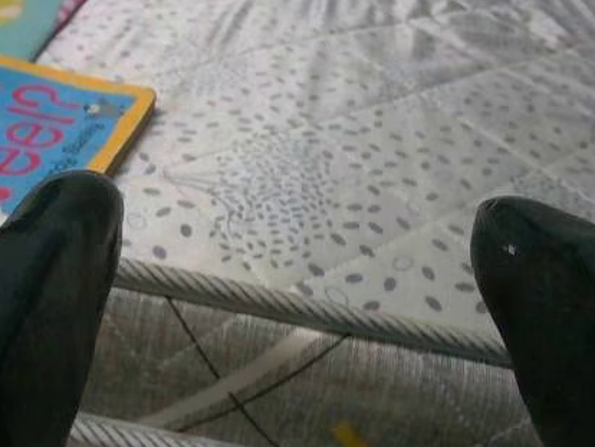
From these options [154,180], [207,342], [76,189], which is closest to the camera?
[76,189]

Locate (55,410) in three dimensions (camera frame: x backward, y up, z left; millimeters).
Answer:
(-74, -23, 30)

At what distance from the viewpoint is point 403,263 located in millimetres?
279

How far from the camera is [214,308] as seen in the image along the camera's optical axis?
244mm

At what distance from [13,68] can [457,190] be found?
10.55 inches

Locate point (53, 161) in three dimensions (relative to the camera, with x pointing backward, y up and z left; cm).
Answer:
(-27.4, 3.0, 11.7)

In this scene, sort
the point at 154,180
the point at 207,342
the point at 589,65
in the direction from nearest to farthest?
the point at 207,342
the point at 154,180
the point at 589,65

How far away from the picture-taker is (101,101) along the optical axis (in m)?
0.324

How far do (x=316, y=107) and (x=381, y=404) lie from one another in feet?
0.640

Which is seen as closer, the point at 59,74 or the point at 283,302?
the point at 283,302

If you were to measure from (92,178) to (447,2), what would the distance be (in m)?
0.550

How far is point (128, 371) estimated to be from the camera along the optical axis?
247 millimetres

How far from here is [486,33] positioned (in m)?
0.520

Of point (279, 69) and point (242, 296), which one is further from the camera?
point (279, 69)

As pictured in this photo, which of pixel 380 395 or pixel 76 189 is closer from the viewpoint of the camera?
pixel 76 189

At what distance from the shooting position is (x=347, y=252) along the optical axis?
0.278 metres

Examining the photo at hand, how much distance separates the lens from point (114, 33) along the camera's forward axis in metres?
0.404

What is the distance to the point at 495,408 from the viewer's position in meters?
0.248

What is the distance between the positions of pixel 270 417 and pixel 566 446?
7.30 inches

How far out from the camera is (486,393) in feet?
0.812

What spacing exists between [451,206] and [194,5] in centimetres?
27.8

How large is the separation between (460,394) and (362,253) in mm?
73

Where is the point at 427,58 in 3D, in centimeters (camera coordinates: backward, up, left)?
(-45.8, 13.0, -10.2)
